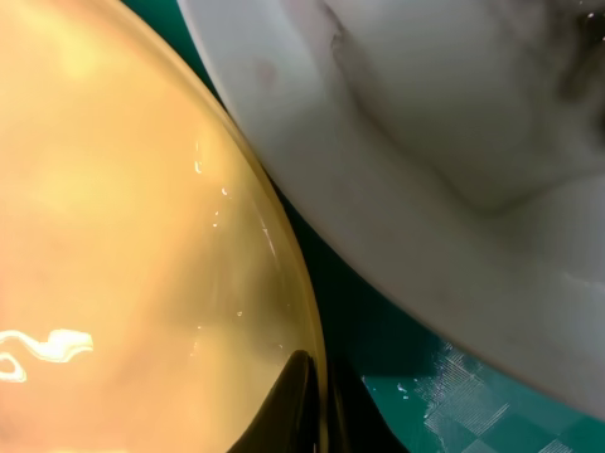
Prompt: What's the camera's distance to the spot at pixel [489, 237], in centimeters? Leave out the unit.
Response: 8.2

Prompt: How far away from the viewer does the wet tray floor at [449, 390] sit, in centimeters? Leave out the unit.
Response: 9.9

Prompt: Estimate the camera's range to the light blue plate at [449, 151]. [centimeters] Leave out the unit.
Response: 8.1

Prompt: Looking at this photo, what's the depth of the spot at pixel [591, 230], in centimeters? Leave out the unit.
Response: 7.8

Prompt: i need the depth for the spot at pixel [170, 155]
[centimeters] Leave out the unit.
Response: 9.6

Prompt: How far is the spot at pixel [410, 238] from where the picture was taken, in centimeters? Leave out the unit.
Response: 8.4

